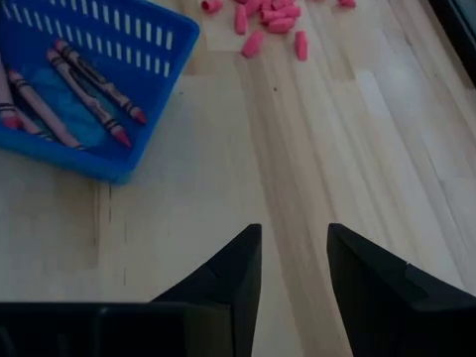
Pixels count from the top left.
Counting pixel columns from the left edge, does the crayon at (109,123) come before the middle column?
=> yes
Assuming x increases rightward, does the crayon at (109,123) have a smaller x-coordinate than the image's centre pixel?
=> yes
